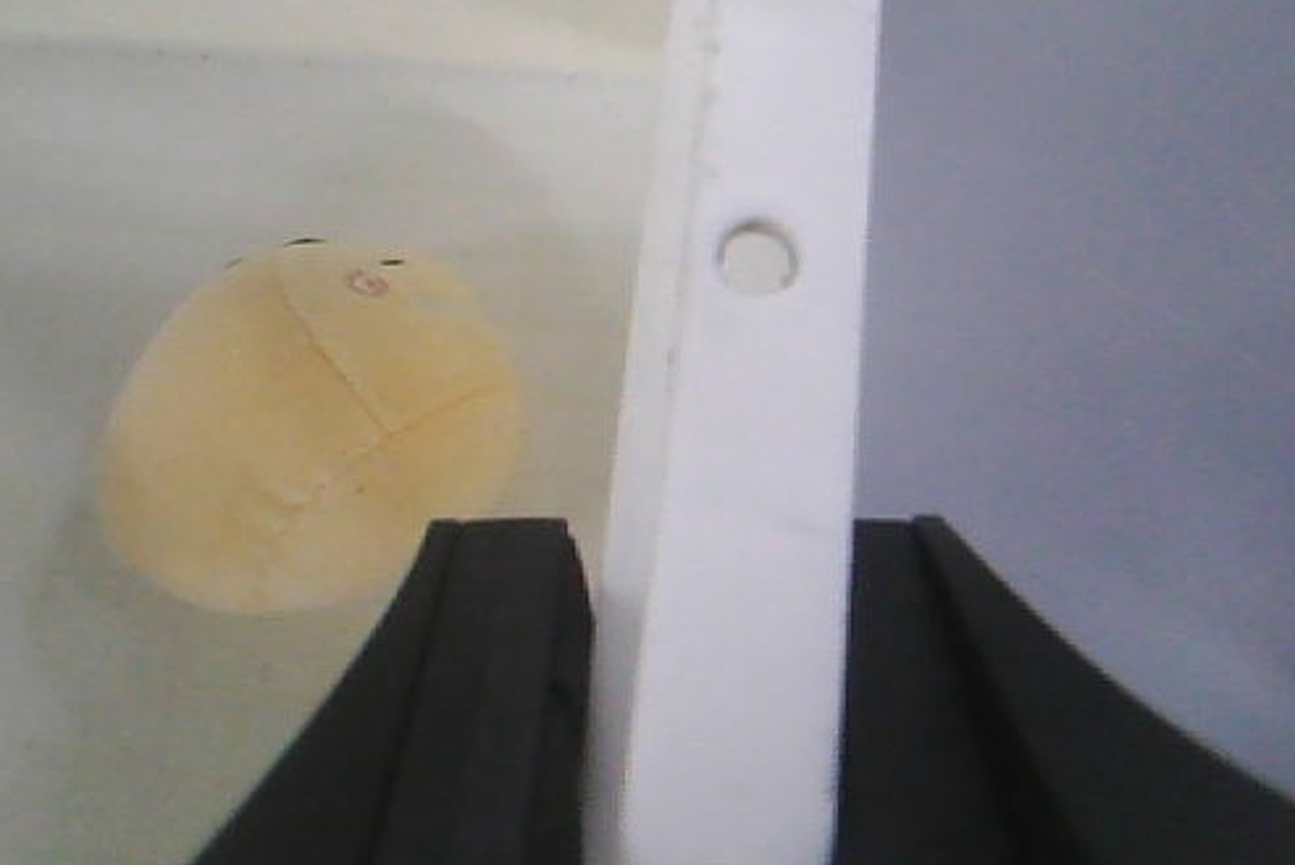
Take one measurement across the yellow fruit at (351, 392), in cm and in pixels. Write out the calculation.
Real size ≈ 9.0 cm
Edges: (131, 562), (474, 298)
Apparent size = √((474 - 131)² + (562 - 298)²) = 433 px
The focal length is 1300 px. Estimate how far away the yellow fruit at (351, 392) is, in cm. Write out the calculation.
Depth = focal length × real size / apparent size = 1300 × 9.0 / 433 = 27.0 cm
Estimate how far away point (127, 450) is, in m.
0.273
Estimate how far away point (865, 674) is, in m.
0.091
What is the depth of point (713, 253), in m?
0.100
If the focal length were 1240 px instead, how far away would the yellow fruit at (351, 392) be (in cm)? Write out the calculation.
Depth = focal length × real size / apparent size = 1240 × 9.0 / 433 = 25.8 cm
